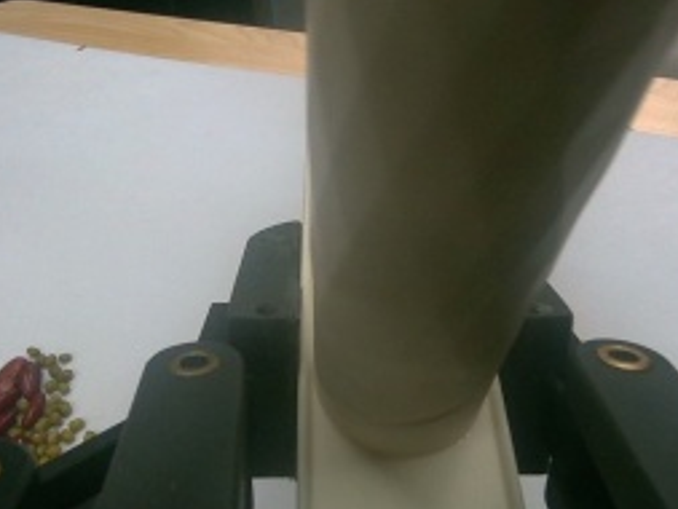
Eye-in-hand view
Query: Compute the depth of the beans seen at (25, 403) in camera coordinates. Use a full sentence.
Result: The distance between the lens and the beans seen at (25, 403) is 19.9 cm.
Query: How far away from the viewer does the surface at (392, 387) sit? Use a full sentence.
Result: As far as I can tell, the surface at (392, 387) is 6.9 cm from the camera.
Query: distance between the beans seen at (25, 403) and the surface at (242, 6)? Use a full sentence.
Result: The estimated distance from the surface at (242, 6) to the beans seen at (25, 403) is 137.3 cm.
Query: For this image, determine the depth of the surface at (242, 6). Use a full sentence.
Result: The picture puts the surface at (242, 6) at a depth of 140.6 cm.
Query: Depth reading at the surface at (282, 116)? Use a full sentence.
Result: In this image, the depth of the surface at (282, 116) is roughly 33.3 cm.
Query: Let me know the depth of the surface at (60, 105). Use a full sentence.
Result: The surface at (60, 105) has a depth from the camera of 35.9 cm.
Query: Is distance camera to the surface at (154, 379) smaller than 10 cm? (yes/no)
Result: Yes
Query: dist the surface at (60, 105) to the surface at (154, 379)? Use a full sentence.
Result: Between the surface at (60, 105) and the surface at (154, 379), the distance is 34.2 cm.
